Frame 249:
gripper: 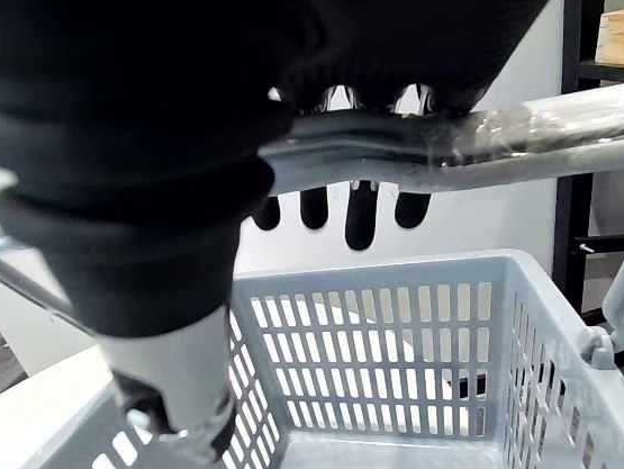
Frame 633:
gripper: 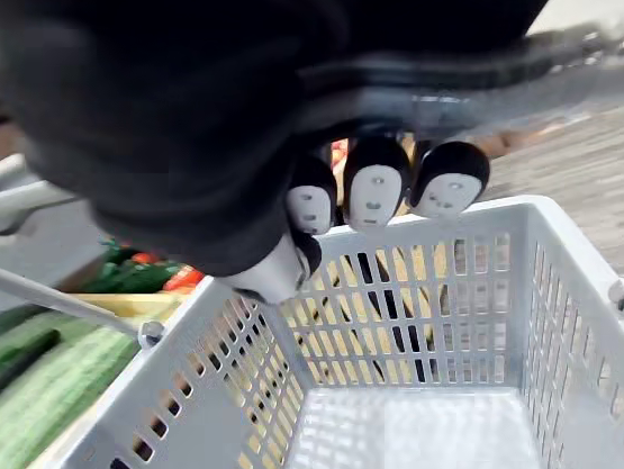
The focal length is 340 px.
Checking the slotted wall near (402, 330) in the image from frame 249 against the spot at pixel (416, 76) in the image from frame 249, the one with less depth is the spot at pixel (416, 76) in the image from frame 249.
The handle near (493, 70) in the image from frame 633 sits 65 millimeters from the camera.
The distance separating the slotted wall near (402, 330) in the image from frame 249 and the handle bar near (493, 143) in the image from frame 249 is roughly 244 millimeters.
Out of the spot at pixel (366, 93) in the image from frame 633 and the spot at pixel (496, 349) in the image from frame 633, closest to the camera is the spot at pixel (366, 93) in the image from frame 633.
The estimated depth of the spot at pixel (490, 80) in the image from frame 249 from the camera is 86 millimeters.
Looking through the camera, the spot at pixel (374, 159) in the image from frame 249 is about 94 millimeters away.
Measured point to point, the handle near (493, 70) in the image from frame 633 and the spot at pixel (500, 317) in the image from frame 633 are 273 millimeters apart.
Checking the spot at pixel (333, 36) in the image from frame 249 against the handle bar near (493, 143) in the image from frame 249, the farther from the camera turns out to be the handle bar near (493, 143) in the image from frame 249.
